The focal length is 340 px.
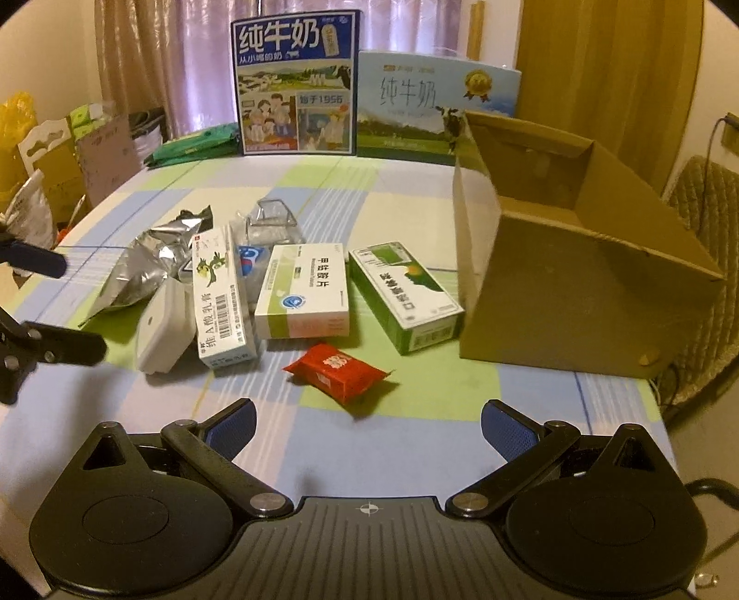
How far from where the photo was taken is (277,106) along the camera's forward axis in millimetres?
510

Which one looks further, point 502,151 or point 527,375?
point 502,151

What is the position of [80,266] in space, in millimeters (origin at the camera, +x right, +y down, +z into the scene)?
(-392, -72, 347)

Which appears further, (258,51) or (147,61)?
(147,61)

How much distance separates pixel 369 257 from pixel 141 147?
1.452 m

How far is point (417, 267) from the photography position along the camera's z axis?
0.985ft

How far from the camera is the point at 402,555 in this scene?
0.147ft

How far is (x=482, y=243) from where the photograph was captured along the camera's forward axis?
21.9 cm

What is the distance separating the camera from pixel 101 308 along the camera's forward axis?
0.805 feet

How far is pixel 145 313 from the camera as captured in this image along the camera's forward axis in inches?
9.70

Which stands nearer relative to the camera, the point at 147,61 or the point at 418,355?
the point at 418,355

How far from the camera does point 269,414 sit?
225 millimetres

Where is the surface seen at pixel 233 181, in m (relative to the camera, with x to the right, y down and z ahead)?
(-0.218, -0.224, 0.500)

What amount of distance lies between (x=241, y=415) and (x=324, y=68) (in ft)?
1.847

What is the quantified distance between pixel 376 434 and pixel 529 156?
43.1 cm

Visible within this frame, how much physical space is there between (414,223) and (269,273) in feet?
0.665

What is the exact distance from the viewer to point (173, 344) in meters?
0.221

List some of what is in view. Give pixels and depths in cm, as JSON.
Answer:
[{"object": "bench", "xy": [416, 443], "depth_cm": 21.4}]
